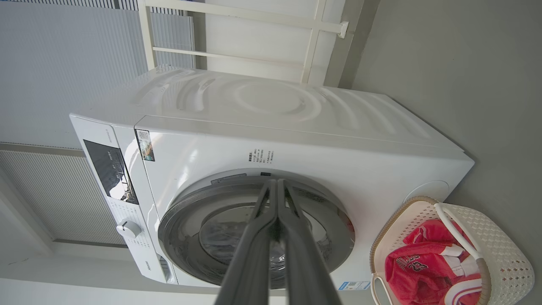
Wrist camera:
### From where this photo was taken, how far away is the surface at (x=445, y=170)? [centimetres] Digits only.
44.0

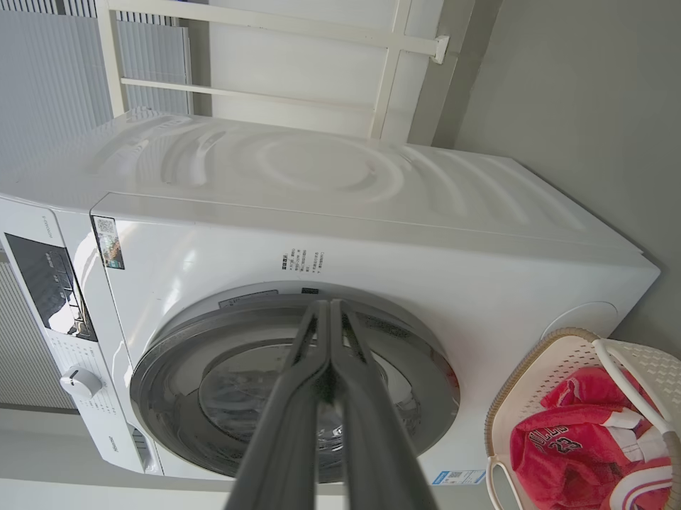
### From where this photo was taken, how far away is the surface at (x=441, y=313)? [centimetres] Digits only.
46.0

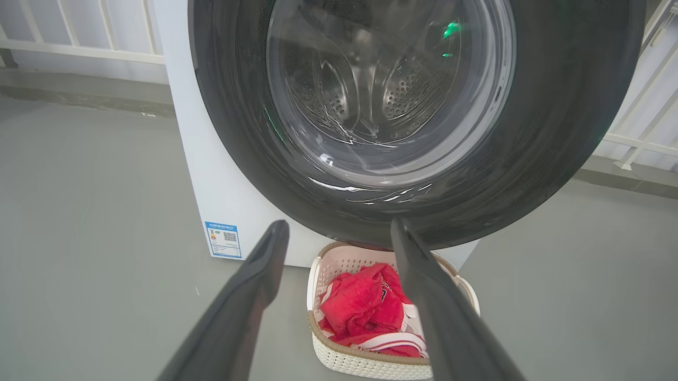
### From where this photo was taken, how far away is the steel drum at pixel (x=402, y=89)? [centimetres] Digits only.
41.1

